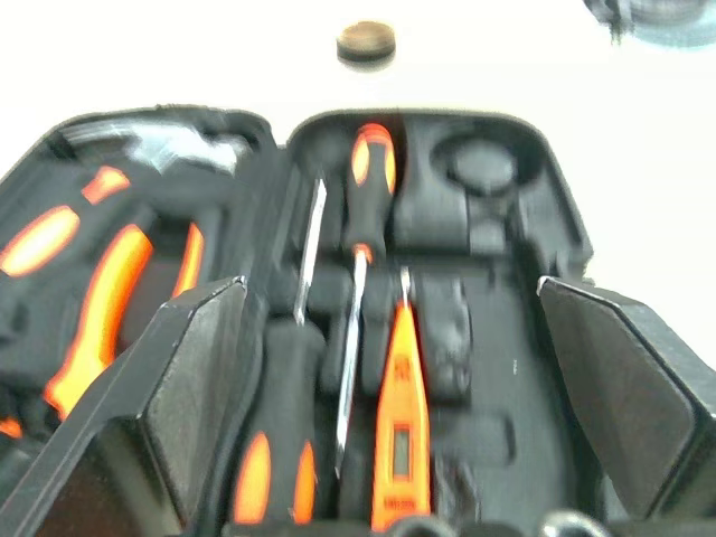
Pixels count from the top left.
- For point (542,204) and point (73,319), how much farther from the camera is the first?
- 0.033 m
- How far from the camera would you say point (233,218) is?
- 0.206 m
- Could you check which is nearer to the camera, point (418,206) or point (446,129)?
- point (418,206)
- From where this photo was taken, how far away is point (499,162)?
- 0.235 m
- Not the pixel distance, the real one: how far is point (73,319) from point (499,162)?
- 0.215 m
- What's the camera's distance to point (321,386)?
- 0.166 m
